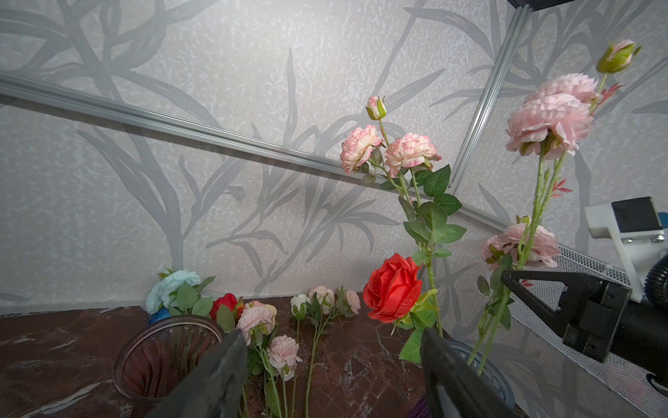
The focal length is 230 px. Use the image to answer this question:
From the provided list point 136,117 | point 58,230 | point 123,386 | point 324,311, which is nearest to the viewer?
point 123,386

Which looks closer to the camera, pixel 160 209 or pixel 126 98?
pixel 126 98

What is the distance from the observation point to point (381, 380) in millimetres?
532

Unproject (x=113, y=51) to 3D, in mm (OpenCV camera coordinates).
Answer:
(-379, -253, 404)

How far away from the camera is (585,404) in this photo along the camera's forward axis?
0.520m

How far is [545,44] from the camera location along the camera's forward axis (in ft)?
2.176

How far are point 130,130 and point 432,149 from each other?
0.545m

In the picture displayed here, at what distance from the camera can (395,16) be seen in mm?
578

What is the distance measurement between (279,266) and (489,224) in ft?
2.122

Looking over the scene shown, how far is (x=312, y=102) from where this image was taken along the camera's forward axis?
57.3 cm

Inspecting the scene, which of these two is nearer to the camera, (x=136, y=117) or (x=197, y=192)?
(x=136, y=117)

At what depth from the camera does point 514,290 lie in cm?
28.8

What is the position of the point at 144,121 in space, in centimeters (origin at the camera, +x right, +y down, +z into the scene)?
(-34.3, -14.8, 42.7)

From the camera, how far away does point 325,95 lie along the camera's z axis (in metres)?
0.578

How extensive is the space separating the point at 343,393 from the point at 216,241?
1.422 feet

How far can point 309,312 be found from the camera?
0.650 metres

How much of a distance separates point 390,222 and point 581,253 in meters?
0.470
